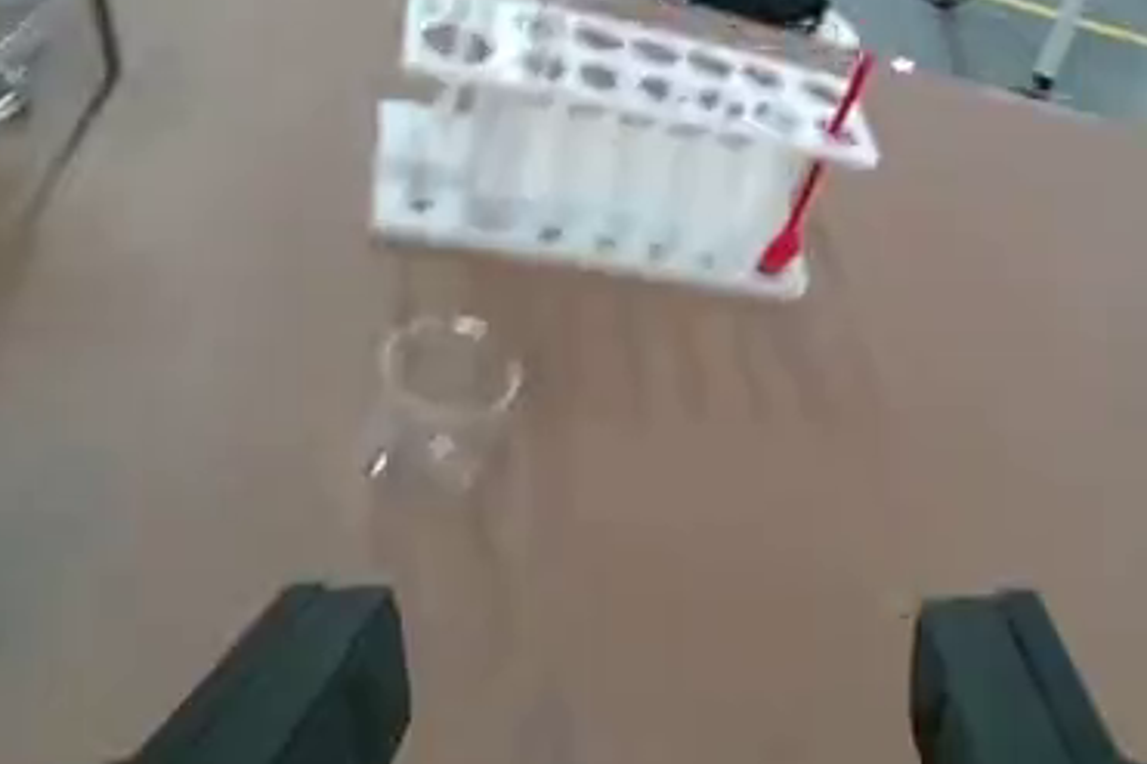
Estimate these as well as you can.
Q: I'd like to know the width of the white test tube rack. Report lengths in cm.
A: 11.7 centimetres
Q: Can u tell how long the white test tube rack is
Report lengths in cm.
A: 21.5 centimetres
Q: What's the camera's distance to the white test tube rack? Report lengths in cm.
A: 56.8 centimetres
